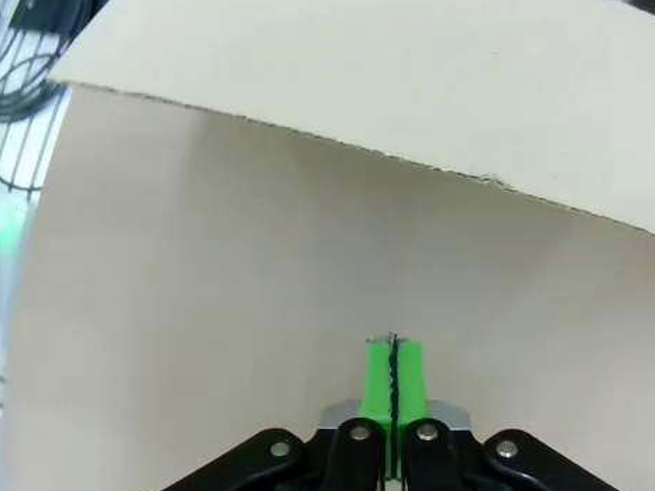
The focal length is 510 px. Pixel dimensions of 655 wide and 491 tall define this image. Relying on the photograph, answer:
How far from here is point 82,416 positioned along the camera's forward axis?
30.2cm

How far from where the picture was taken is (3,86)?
1.550 feet

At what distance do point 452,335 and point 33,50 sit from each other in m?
0.511

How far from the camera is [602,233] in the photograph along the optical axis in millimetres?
278

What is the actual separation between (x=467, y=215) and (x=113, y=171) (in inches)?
8.64

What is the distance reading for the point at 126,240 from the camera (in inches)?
11.94

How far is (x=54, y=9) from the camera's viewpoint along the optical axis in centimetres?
45.8

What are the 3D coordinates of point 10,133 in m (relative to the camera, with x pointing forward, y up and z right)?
(0.473, 0.117, -0.345)

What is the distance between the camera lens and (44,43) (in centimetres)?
46.8

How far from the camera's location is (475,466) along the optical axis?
0.319ft

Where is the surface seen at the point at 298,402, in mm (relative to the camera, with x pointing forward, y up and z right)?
(291, -92, -18)

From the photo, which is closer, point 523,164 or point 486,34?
point 523,164

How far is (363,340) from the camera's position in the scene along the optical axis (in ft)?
0.948

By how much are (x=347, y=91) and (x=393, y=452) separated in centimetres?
9.6

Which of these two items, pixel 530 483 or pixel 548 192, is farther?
pixel 548 192

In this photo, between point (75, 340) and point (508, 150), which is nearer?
point (508, 150)

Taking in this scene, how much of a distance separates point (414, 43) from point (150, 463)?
288 millimetres

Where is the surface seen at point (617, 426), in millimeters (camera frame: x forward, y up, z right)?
(272, -116, 180)

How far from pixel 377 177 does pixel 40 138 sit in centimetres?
38.1

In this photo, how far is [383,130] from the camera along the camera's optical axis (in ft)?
0.440

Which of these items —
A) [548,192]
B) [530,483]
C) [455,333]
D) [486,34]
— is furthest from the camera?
[455,333]

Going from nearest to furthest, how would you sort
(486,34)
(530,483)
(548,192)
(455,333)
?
(530,483)
(548,192)
(486,34)
(455,333)

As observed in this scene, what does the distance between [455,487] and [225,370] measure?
8.99 inches
